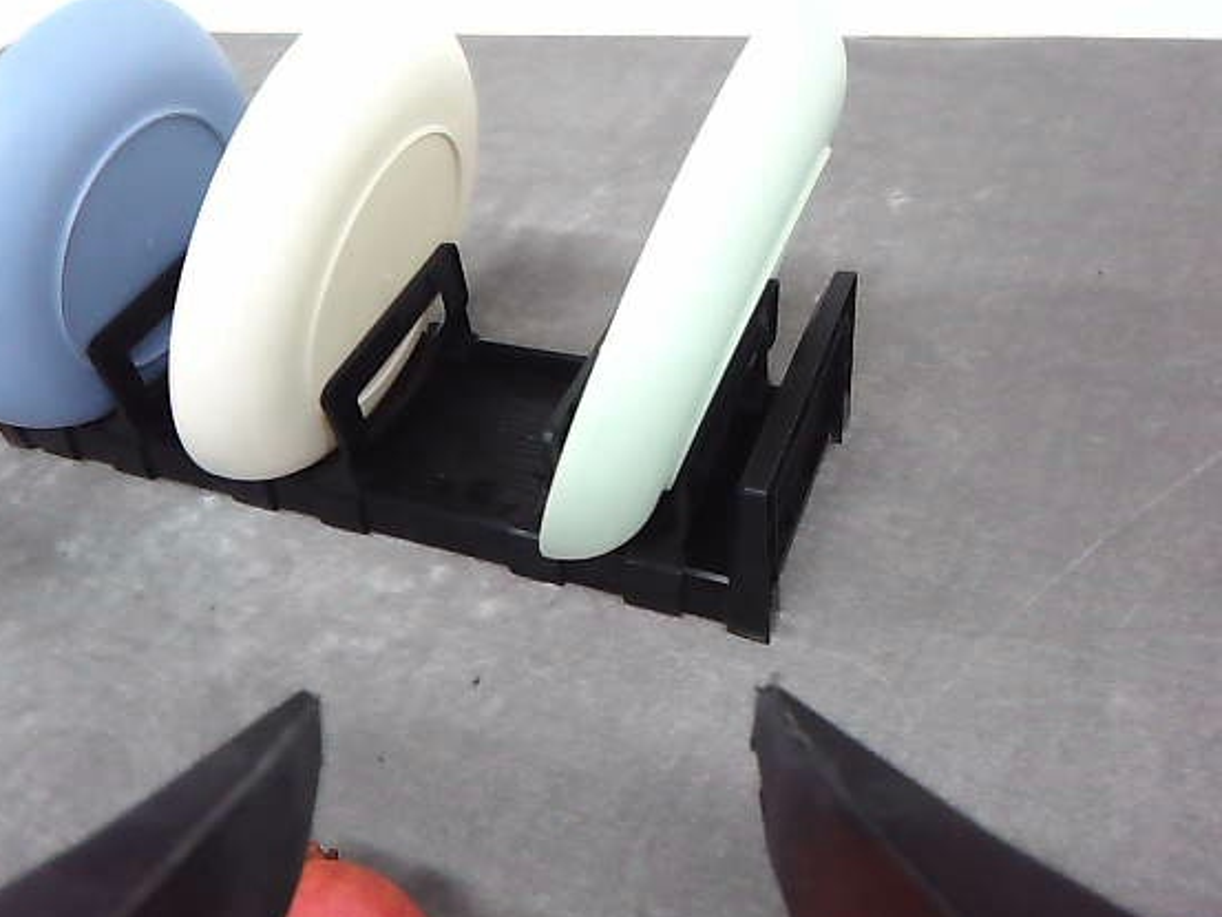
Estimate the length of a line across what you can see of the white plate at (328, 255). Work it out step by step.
Real span ≈ 17.3 cm
Edges: (205, 467), (425, 26)
Span in pixels = √((425 − 205)² + (467 − 26)²) = 493 px
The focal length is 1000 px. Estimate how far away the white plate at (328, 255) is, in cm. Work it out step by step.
Distance = focal length × real span ÷ span in pixels = 1000 × 17.3 ÷ 493 = 35.1 cm
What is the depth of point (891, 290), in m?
0.478
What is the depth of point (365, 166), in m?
0.332
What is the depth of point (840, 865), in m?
0.096
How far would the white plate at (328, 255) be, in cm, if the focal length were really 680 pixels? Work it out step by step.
Distance = focal length × real span ÷ span in pixels = 680 × 17.3 ÷ 493 = 23.9 cm
